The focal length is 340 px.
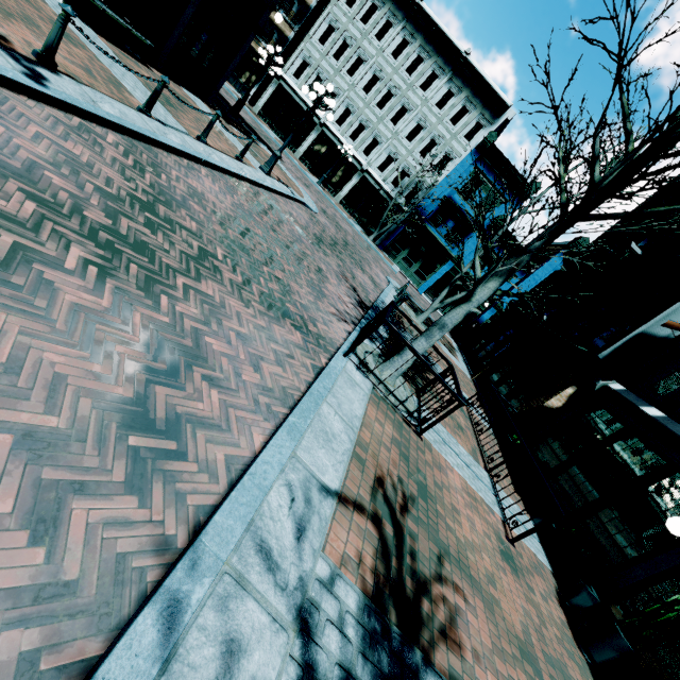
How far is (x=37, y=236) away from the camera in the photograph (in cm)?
303

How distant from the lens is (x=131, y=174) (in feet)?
16.8

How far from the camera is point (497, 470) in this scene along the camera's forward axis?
875 cm

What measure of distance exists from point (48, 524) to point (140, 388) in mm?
1128

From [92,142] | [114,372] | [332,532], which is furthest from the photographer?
[92,142]

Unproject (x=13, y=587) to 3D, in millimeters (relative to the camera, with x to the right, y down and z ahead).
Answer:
(-1503, 1137, 1564)

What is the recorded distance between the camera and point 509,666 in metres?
3.66

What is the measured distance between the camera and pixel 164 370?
3.06 meters

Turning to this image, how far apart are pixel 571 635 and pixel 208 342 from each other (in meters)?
7.03

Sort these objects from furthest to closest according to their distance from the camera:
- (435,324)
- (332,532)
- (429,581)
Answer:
1. (435,324)
2. (429,581)
3. (332,532)

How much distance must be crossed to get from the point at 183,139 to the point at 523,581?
1091 cm

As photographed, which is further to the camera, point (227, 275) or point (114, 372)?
point (227, 275)

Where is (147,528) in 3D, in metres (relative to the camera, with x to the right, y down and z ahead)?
(-1.20, 1.18, 2.12)

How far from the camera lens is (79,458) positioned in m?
2.10

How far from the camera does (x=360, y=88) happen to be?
2659 centimetres

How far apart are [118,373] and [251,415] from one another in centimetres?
127

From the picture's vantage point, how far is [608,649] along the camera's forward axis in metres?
4.98

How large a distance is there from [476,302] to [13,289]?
6.20 metres

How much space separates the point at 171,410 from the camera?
2.83 meters

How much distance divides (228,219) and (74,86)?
9.61 ft

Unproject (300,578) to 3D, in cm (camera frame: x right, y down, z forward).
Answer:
(-29, 175, 250)

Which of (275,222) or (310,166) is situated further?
(310,166)

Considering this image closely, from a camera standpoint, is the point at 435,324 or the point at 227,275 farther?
the point at 435,324
